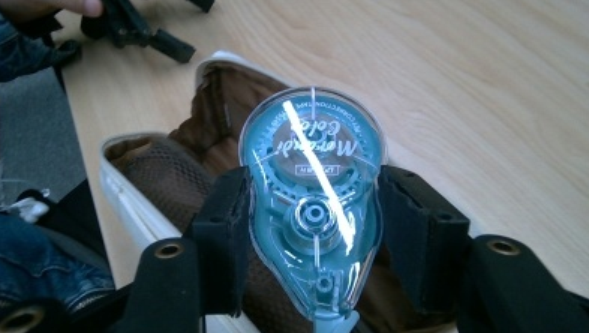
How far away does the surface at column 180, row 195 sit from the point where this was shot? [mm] about 195 millimeters
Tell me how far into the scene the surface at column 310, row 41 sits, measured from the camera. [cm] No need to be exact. about 34 centimeters
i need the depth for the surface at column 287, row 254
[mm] about 95 millimeters
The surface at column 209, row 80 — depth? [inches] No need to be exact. about 9 inches
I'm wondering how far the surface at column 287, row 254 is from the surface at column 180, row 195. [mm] about 121 millimeters
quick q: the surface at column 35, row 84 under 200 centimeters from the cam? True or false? true
